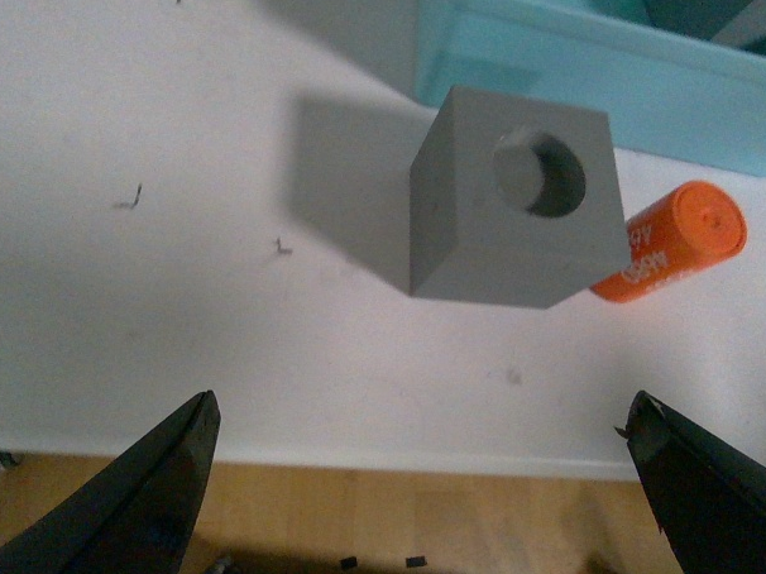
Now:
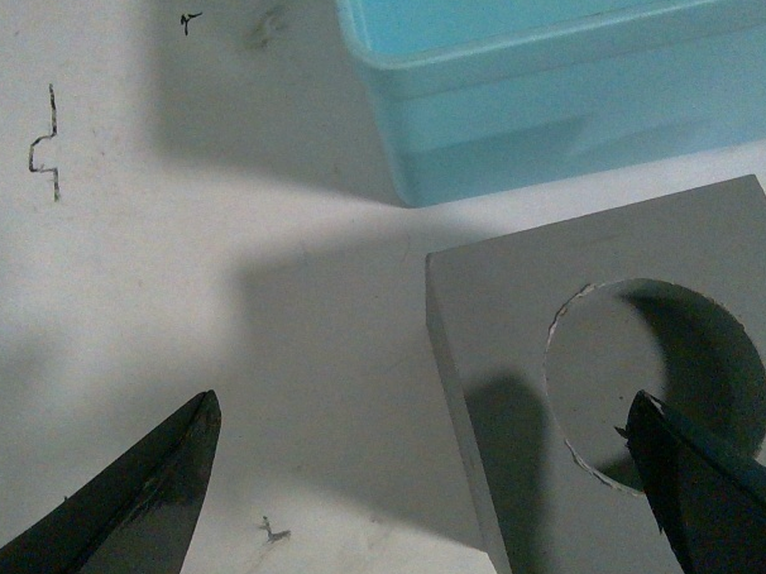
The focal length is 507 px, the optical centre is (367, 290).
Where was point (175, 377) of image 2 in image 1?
[239, 141]
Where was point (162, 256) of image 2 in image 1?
[249, 67]
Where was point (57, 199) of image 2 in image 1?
[179, 3]
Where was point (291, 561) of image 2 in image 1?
[289, 267]
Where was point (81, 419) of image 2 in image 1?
[164, 142]
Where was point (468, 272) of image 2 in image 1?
[471, 99]
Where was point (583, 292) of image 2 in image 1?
[520, 127]
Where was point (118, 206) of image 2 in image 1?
[224, 24]
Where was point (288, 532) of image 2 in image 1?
[291, 251]
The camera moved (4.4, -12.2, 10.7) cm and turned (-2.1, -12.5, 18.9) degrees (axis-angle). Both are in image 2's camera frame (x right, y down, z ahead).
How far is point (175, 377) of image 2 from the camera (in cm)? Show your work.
Match in image 1: (239, 141)
Lens distortion: small
Corrected for the turn = (239, 141) rotated by (2.1, 12.5, -18.9) degrees = (307, 158)
Shift in y = 158 - 377 = -219 px
Pixels from centre = 158 - 290 = -132 px
Depth = (focal length * move down - pixels from centre * move ahead) / shift = (507 * (-12.2) - (-132) * 10.7) / (-219) = (-6185.4 - (-1412.4)) / (-219) = -4773 / (-219) = 21.8 cm
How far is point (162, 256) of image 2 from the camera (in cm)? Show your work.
Match in image 1: (249, 67)
Lens distortion: small
Corrected for the turn = (249, 67) rotated by (2.1, 12.5, -18.9) degrees = (292, 86)
Shift in y = 86 - 256 = -170 px
Pixels from centre = 86 - 290 = -204 px
Depth = (focal length * move down - pixels from centre * move ahead) / shift = (507 * (-12.2) - (-204) * 10.7) / (-170) = (-6185.4 - (-2182.8)) / (-170) = -4002.6 / (-170) = 23.5 cm
